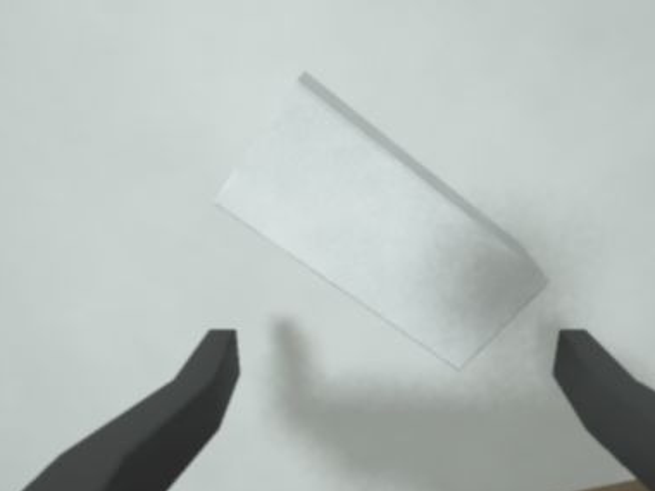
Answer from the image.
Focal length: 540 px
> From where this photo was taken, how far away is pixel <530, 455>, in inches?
About 8.2 in
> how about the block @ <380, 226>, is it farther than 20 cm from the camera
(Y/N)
N
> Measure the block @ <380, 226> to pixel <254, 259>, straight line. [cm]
About 5.4 cm
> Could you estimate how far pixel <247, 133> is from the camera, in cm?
About 16.5 cm
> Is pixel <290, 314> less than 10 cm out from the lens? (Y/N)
N
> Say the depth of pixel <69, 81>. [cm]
About 16.1 cm
